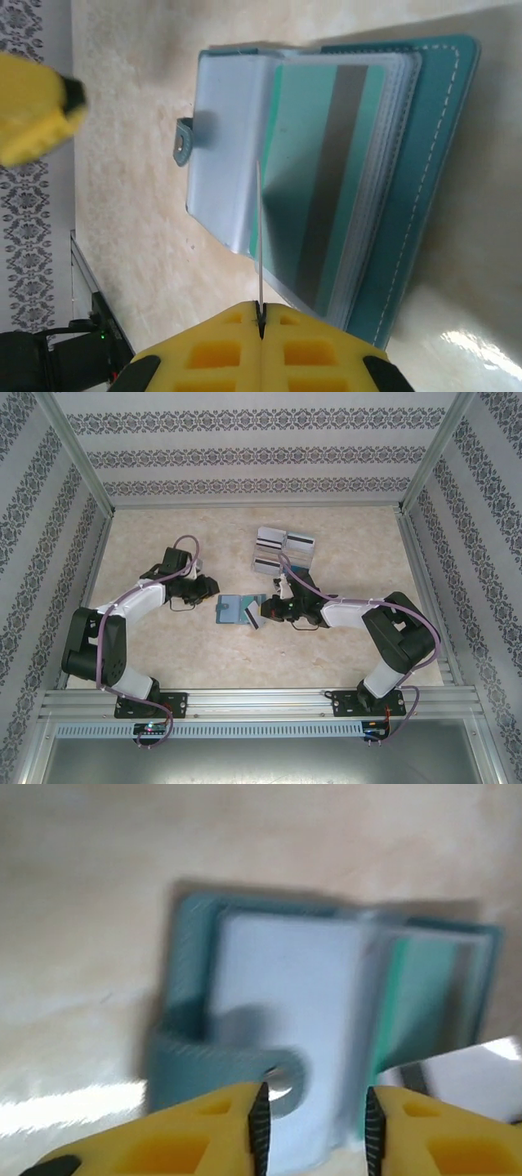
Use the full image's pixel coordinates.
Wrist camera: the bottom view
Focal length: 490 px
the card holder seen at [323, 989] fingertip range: 81 millimeters
